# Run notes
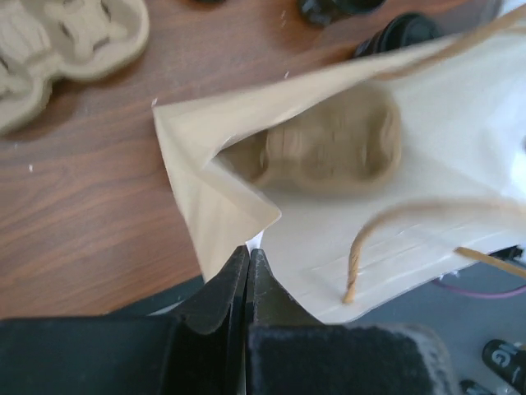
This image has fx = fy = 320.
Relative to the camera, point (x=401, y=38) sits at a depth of 348 mm.
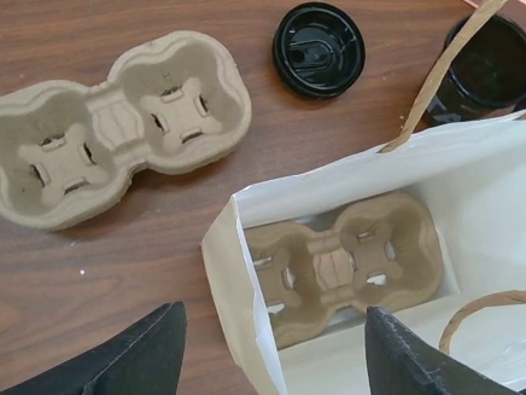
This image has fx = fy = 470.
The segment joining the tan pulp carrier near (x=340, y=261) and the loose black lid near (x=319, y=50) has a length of 208 mm.
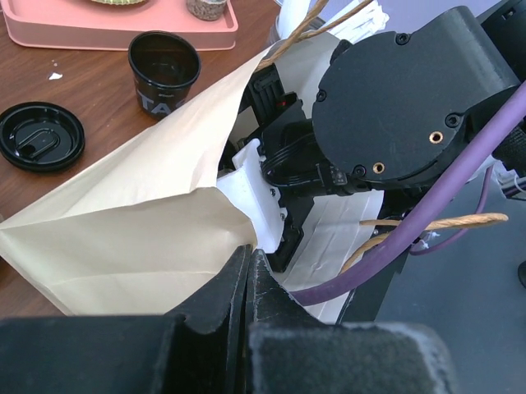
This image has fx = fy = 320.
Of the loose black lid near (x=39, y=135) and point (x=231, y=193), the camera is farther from the loose black lid near (x=39, y=135).
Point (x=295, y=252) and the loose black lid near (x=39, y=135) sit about 355 mm from each other.
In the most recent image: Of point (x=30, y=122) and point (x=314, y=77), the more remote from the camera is point (x=30, y=122).
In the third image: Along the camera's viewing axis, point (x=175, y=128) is 166 mm out.
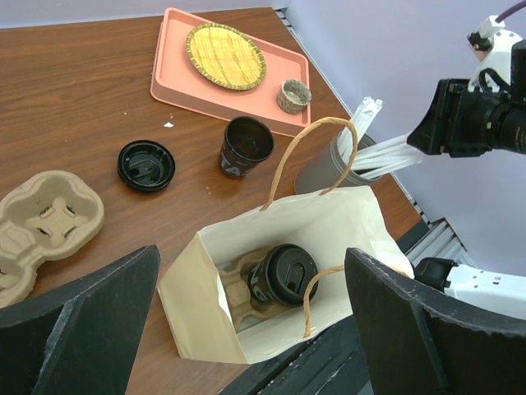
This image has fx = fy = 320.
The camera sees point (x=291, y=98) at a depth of 731 mm.
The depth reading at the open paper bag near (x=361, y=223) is 381 mm.
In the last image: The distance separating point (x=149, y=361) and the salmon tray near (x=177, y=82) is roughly 494 mm.
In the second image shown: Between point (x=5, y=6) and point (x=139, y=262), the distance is 258 mm.
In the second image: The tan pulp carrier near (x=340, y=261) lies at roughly 460 mm from the camera.
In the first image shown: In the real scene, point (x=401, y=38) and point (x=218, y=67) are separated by 212 mm, point to point.
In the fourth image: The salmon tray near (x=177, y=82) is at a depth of 631 mm.
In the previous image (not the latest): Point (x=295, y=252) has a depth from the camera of 250 mm.
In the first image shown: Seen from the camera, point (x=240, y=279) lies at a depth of 101 mm.
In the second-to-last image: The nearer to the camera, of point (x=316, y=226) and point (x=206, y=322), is point (x=206, y=322).
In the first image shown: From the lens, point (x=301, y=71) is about 431 mm away.
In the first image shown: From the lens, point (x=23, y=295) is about 366 mm away.
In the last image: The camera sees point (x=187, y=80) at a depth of 644 mm.
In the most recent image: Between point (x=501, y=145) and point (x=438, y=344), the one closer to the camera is point (x=438, y=344).
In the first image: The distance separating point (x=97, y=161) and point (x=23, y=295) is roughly 177 mm.
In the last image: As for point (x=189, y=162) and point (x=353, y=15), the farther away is point (x=353, y=15).
